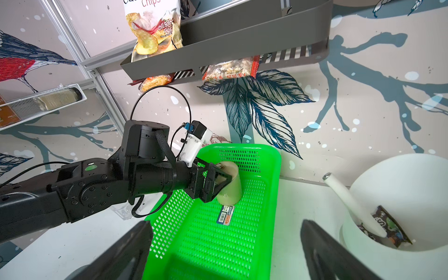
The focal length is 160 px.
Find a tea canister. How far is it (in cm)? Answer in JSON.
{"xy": [230, 191], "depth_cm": 40.8}
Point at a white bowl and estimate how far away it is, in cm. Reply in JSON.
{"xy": [399, 174], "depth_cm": 25.1}
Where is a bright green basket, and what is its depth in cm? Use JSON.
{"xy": [276, 181], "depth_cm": 34.4}
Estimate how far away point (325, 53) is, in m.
0.206
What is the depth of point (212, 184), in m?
0.322
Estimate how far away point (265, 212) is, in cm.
38.9
